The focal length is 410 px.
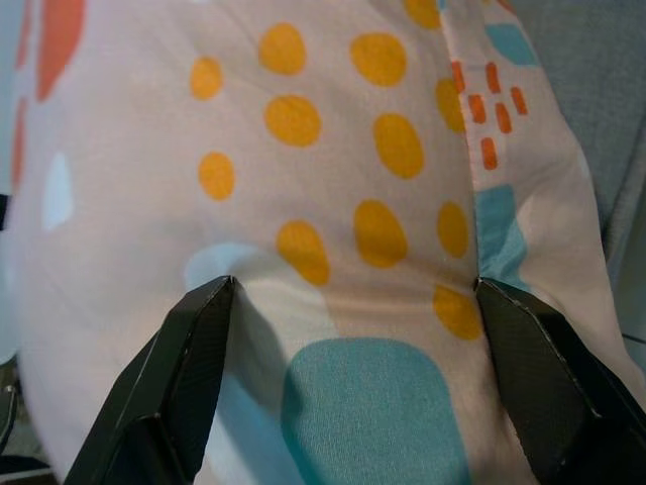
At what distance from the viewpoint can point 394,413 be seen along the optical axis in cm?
9.4

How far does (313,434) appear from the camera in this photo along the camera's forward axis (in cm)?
9.5

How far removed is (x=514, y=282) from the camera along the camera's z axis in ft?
0.358

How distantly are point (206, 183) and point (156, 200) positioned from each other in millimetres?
17

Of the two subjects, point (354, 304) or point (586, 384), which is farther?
point (354, 304)

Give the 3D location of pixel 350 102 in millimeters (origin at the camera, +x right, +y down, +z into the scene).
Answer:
(6, -33, 100)

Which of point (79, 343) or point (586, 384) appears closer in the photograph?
point (586, 384)

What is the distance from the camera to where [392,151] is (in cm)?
10.0

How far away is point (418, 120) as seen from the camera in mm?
104

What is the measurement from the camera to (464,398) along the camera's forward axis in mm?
96

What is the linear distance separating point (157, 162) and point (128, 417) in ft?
0.214

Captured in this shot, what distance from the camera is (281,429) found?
0.098 m

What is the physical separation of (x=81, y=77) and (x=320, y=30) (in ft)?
0.243

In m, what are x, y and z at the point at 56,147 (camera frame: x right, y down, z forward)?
(-0.084, -0.028, 0.126)

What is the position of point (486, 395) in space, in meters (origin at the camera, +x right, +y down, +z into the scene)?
(0.039, 0.038, 0.098)

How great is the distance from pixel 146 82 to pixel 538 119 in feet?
0.364

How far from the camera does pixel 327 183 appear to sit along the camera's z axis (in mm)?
97

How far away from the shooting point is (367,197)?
0.322ft

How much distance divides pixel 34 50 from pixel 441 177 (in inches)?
5.30

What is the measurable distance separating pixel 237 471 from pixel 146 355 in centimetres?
4.5
